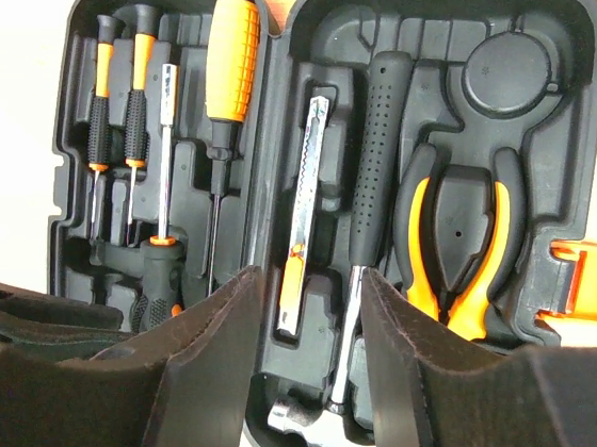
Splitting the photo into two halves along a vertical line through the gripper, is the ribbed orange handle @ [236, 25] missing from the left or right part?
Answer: right
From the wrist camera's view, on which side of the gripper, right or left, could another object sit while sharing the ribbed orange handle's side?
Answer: left
